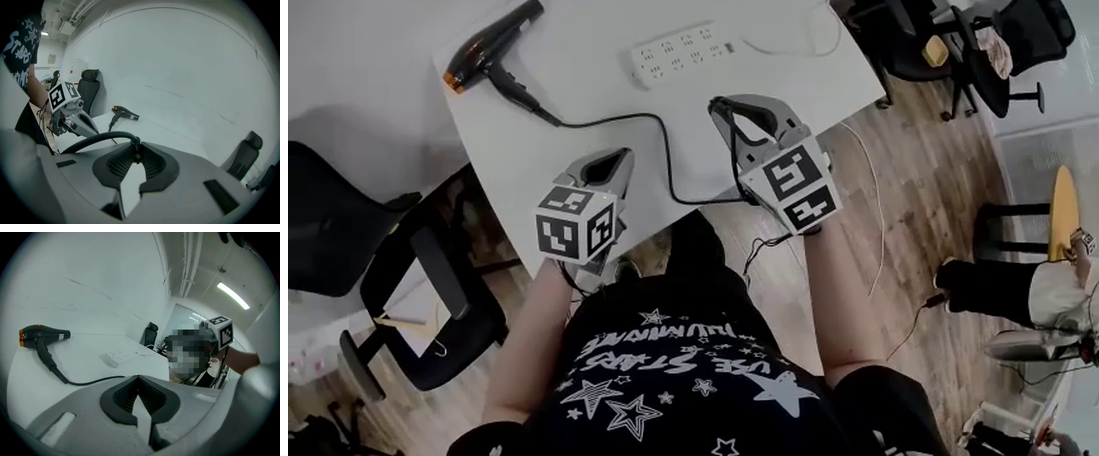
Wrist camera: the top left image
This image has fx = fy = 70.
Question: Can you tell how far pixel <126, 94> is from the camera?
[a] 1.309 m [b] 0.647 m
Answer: [b]

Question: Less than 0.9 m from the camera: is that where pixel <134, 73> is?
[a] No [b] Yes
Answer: [b]

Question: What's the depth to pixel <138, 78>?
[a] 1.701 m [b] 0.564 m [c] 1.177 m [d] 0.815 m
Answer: [b]

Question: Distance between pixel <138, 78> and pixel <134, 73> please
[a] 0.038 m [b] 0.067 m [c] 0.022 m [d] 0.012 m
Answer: [b]

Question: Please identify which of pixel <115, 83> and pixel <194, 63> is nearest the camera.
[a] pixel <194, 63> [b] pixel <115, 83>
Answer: [a]

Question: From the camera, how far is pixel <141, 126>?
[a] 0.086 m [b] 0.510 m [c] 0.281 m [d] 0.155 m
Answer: [b]

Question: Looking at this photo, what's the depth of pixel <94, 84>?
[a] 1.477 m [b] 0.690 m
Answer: [b]

